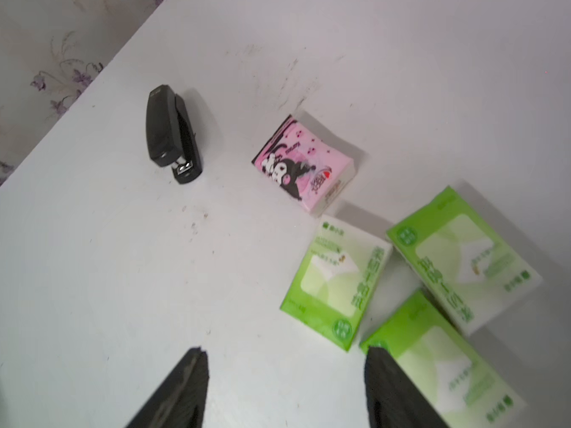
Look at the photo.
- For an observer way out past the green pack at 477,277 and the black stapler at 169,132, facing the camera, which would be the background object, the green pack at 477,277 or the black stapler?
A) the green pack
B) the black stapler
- A
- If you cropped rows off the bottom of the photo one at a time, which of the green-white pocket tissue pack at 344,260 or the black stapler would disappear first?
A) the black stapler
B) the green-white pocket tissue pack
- B
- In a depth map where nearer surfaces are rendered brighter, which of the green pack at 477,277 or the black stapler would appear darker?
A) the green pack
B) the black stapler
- B
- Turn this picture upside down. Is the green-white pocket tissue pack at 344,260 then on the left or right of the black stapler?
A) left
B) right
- A
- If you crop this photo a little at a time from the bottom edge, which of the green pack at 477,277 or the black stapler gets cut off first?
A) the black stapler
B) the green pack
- B
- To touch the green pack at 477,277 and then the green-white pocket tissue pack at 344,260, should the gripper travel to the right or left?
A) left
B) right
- A
